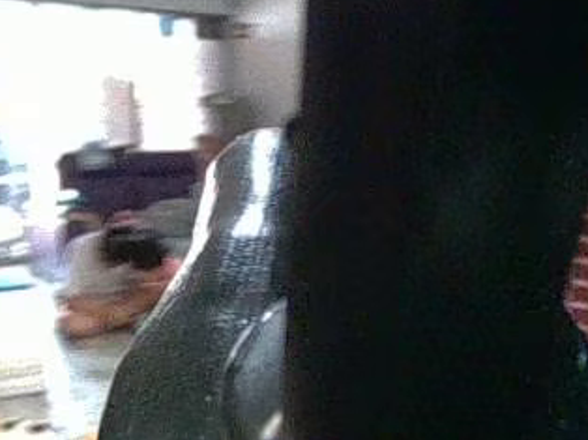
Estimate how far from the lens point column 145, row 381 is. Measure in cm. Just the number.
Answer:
6.5
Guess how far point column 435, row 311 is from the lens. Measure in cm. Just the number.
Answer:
5.3
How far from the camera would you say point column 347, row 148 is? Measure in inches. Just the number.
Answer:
2.1
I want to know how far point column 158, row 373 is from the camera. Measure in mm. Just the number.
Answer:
64
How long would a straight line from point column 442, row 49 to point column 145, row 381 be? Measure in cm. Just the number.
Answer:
3.7
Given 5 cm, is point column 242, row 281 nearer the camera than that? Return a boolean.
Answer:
False
